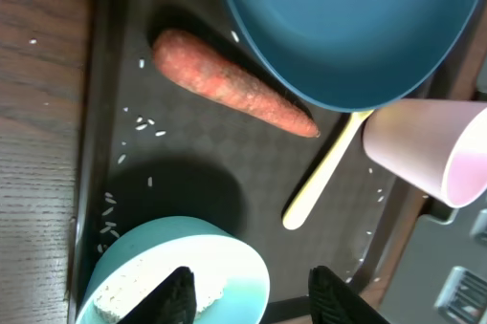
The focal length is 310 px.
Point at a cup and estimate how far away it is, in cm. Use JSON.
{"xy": [439, 141], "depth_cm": 20.4}
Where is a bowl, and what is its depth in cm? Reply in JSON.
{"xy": [180, 237], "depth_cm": 16.8}
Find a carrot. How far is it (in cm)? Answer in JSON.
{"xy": [188, 61], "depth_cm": 15.7}
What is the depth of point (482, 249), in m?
0.32
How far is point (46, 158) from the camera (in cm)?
16.5
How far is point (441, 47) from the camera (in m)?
0.21
